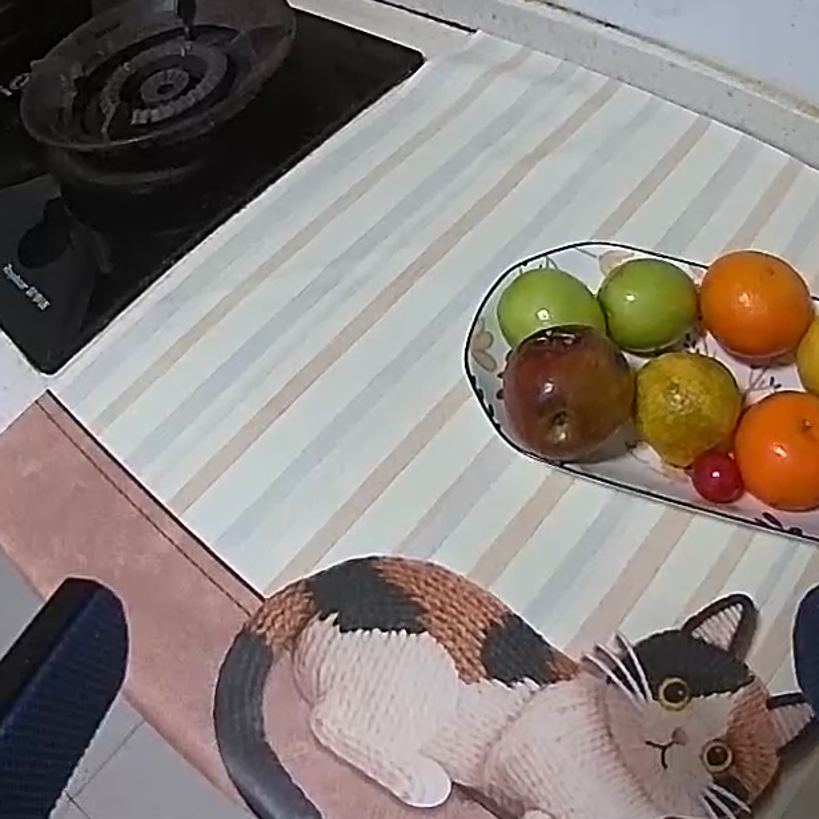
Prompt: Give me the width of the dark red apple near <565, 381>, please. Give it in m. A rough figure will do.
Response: 0.06 m.

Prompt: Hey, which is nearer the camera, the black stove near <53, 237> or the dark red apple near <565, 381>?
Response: The dark red apple.

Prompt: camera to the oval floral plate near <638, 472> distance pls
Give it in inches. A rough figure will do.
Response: 16 in.

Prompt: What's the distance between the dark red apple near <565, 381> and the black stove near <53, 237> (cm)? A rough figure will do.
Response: 42 cm.

